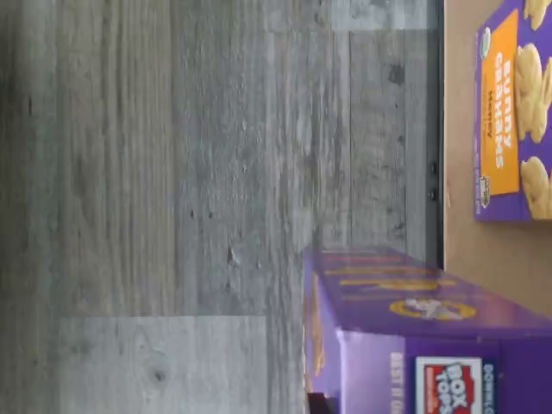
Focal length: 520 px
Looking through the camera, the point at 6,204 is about 466mm away.
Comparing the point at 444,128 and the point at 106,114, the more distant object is the point at 106,114.
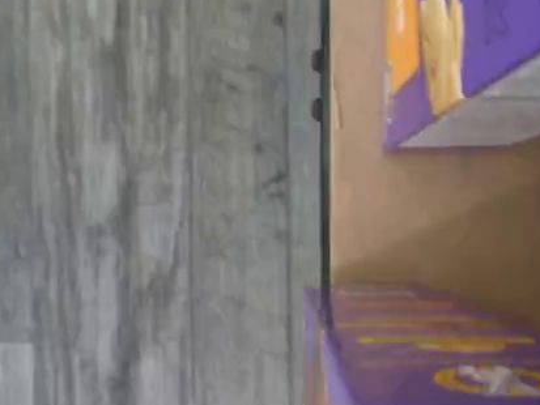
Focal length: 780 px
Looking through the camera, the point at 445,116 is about 209mm away.
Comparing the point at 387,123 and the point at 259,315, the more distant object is the point at 259,315.
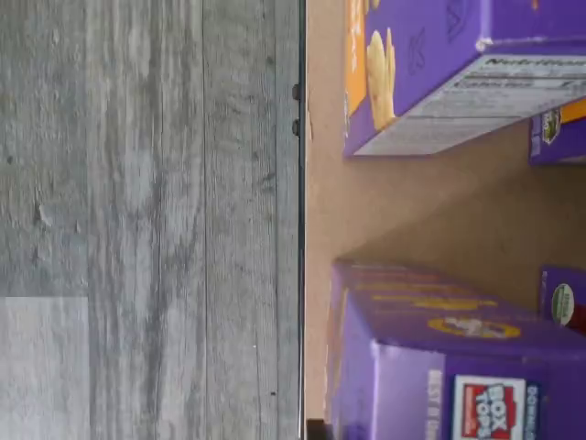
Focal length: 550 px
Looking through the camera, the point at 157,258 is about 365mm away.
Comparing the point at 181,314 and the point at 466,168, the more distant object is the point at 181,314.
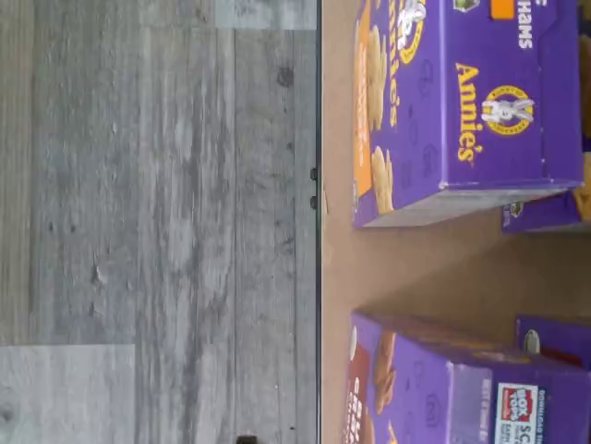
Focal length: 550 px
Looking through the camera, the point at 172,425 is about 427mm away.
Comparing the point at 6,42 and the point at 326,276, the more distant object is the point at 6,42.
